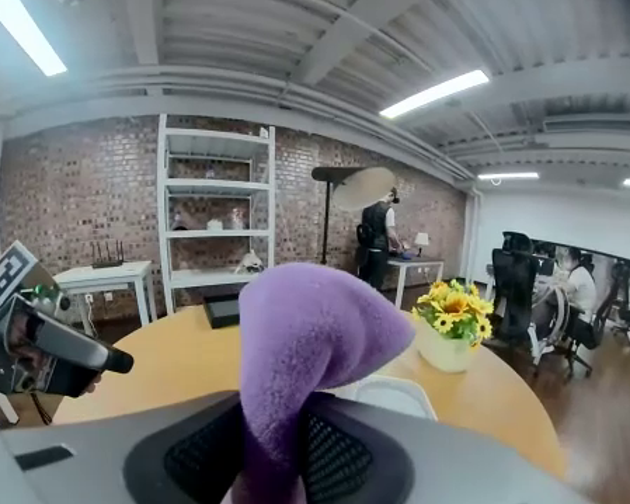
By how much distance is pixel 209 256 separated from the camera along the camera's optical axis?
221.8 cm

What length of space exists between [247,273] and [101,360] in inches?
73.63

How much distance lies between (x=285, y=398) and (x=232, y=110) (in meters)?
2.933

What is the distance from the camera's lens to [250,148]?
198.9cm

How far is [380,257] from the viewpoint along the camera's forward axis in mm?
2663

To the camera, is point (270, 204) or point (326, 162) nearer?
point (270, 204)

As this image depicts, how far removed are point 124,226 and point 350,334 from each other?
2604mm

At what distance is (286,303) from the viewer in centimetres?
9.1

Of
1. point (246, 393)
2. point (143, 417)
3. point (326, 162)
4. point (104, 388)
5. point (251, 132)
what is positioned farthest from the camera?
point (326, 162)

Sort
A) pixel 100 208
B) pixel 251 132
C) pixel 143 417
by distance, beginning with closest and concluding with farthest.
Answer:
1. pixel 143 417
2. pixel 100 208
3. pixel 251 132

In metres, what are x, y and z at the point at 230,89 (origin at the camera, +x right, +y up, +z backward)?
(-0.814, 1.815, -1.937)

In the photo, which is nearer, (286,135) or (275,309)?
(275,309)

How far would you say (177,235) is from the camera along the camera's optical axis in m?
1.456

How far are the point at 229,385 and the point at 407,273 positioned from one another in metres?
4.257

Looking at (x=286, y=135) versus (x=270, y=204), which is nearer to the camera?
(x=270, y=204)

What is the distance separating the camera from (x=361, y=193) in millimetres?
503

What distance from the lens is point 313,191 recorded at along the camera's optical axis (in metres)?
2.890

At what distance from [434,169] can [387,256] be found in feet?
9.468

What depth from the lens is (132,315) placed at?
1.747 m

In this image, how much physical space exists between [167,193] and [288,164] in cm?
151.0

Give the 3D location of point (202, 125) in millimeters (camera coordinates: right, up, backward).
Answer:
(-1205, 1506, -2071)

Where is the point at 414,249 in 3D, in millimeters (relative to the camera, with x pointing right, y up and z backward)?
(1955, 86, -4130)

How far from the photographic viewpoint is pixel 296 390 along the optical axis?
0.075 meters
